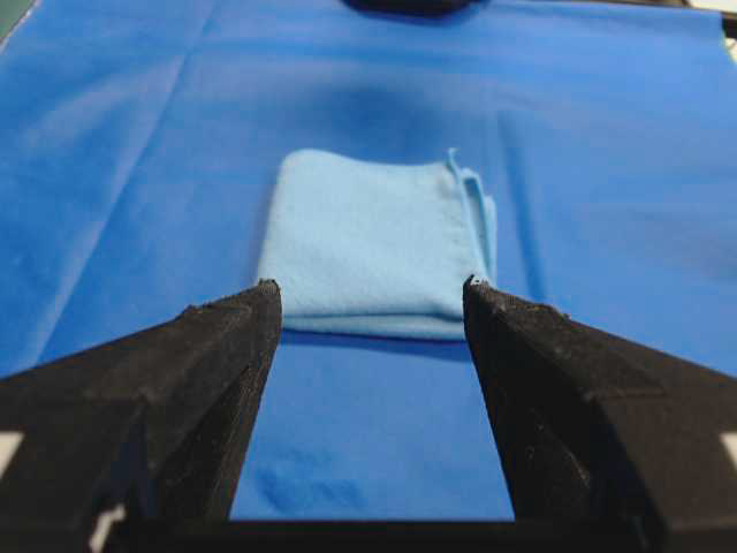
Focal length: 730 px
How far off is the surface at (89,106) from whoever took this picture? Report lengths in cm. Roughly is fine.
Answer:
Depth: 59 cm.
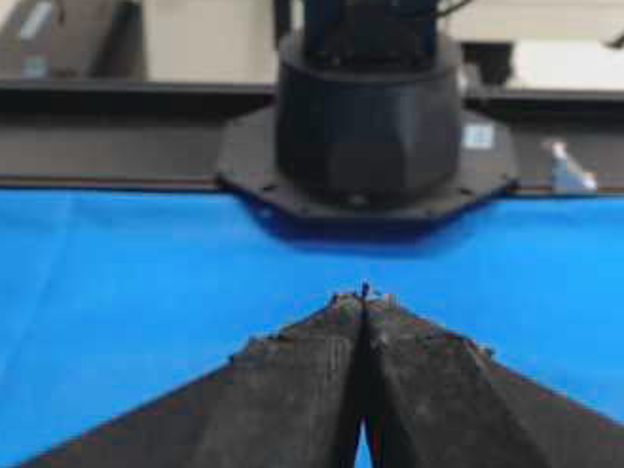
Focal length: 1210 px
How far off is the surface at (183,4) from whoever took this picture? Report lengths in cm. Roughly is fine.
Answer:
Depth: 155 cm.
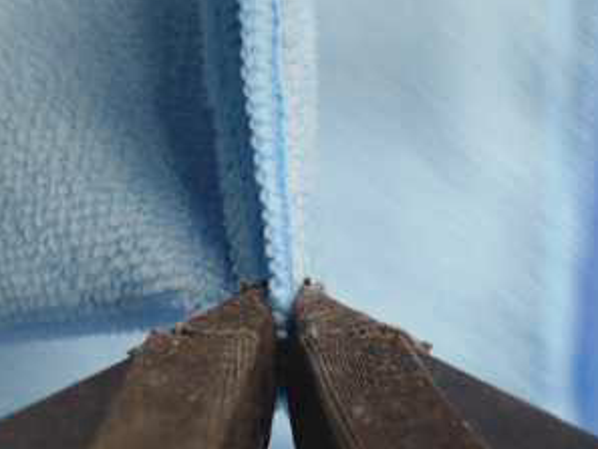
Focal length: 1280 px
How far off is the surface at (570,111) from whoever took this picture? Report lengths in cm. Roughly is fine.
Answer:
Depth: 26 cm.
